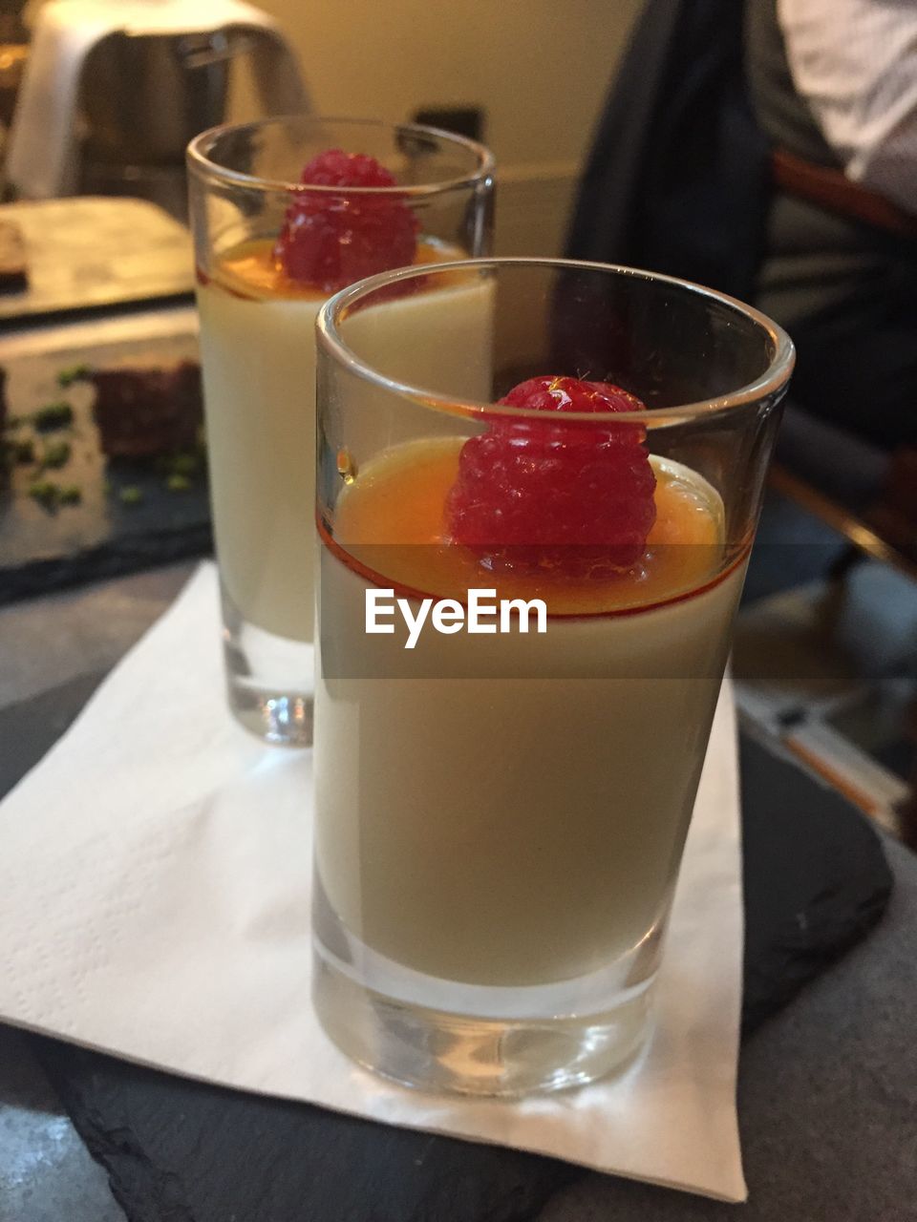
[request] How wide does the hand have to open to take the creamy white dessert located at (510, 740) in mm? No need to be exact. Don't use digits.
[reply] forty-one millimetres
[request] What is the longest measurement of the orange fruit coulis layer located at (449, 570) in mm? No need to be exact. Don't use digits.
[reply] forty-four millimetres
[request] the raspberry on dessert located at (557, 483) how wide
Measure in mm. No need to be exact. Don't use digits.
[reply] twenty-two millimetres
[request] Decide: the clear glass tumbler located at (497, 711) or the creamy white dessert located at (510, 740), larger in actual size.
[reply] the clear glass tumbler
